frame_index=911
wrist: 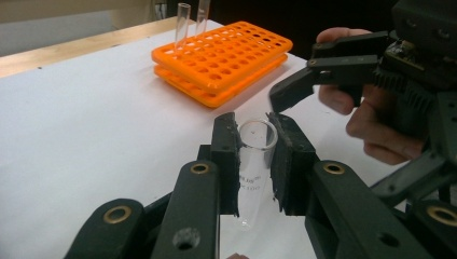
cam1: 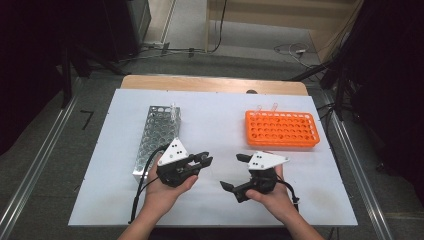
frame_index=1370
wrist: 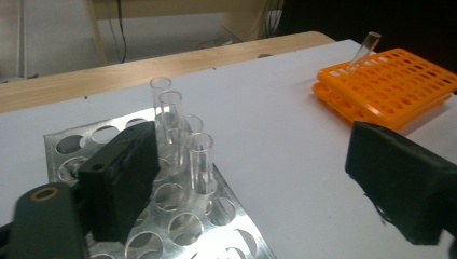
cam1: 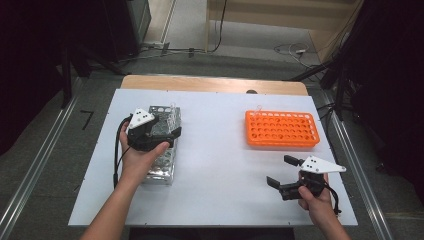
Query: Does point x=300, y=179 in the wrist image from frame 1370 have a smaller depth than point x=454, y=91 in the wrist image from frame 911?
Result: nope
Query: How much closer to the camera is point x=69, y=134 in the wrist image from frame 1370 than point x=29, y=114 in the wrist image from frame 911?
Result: 10.0 cm
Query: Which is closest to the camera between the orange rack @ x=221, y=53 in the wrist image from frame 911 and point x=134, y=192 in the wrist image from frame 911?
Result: point x=134, y=192 in the wrist image from frame 911
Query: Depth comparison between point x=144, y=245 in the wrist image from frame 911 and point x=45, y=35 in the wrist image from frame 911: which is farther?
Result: point x=45, y=35 in the wrist image from frame 911
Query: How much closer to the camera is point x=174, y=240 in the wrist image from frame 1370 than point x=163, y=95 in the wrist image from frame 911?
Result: 20.9 cm
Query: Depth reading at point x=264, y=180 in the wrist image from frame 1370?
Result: 25.0 cm
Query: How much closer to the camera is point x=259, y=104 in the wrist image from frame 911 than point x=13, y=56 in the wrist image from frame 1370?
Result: 115.1 cm
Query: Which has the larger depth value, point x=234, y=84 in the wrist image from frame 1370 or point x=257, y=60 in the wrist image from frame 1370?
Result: point x=257, y=60 in the wrist image from frame 1370
